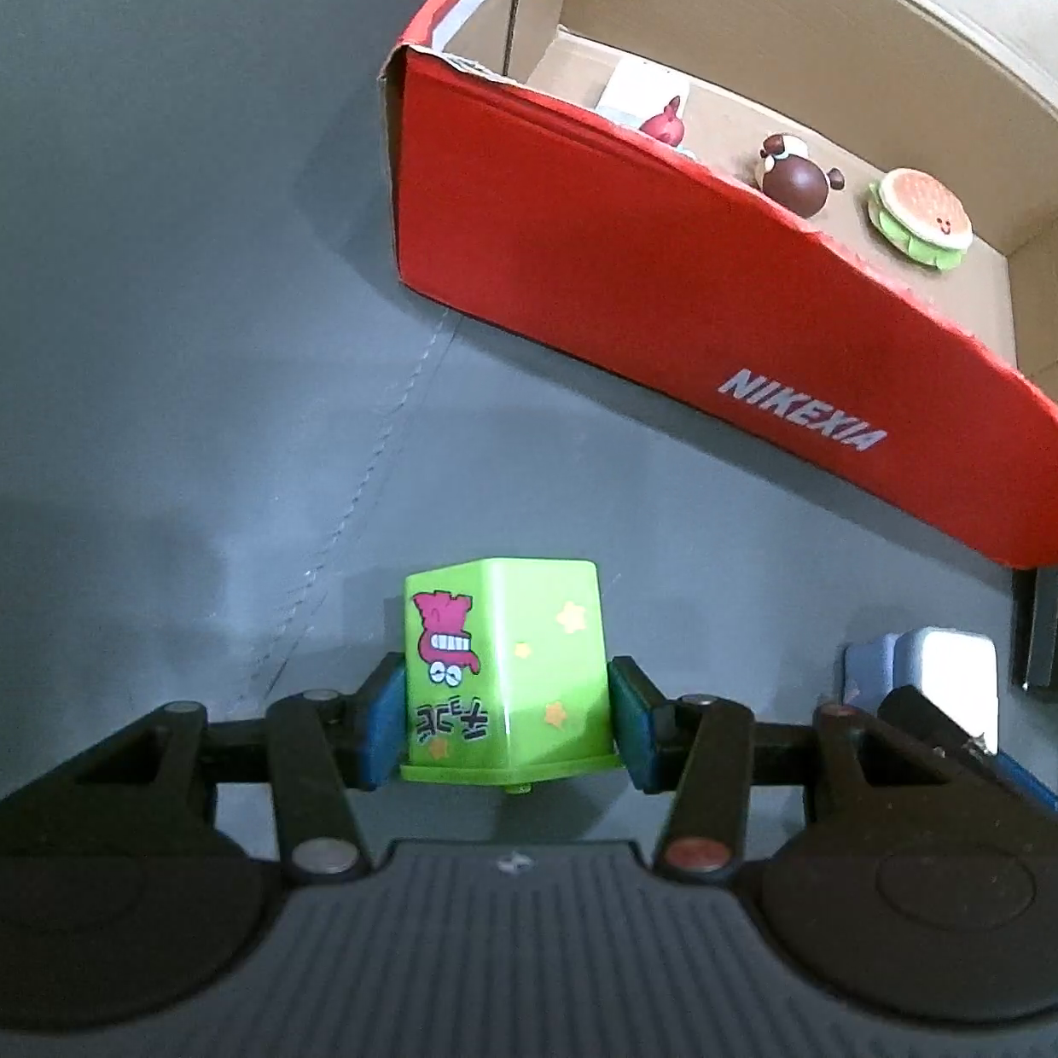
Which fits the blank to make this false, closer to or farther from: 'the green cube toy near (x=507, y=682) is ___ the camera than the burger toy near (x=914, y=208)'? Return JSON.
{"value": "farther from"}

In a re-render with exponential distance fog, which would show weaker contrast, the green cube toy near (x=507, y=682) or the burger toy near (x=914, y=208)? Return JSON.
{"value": "the burger toy"}

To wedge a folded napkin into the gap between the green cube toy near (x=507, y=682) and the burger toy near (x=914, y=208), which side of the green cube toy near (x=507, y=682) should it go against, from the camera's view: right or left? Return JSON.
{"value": "right"}

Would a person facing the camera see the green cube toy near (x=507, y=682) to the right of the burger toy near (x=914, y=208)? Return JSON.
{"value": "yes"}

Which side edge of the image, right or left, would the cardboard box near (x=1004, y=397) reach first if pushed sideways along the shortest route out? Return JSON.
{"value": "right"}

